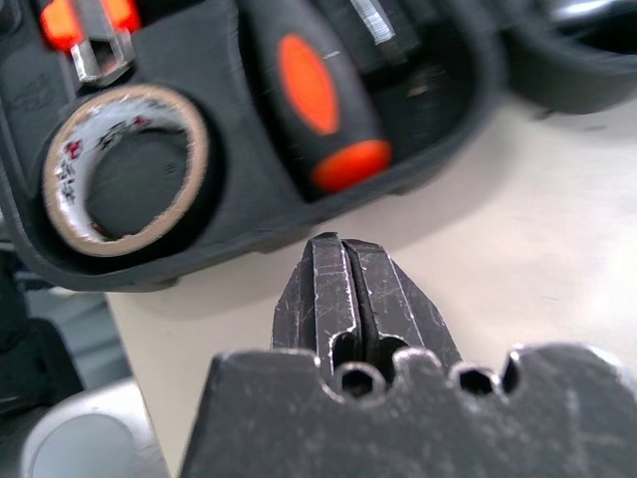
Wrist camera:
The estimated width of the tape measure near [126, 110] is 54 millimeters.
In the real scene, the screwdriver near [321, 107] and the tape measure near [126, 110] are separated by 64 millimeters, point to point.
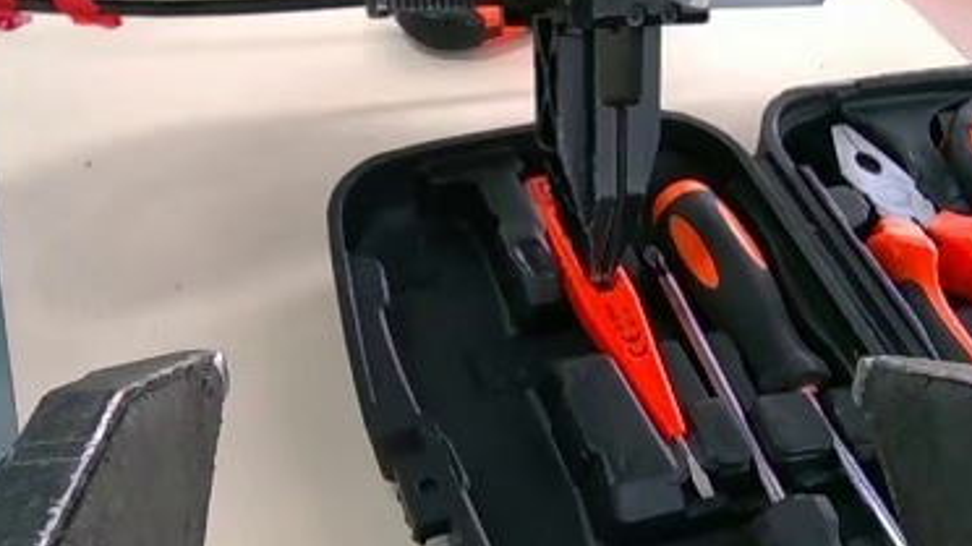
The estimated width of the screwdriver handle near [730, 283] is 22 millimeters.
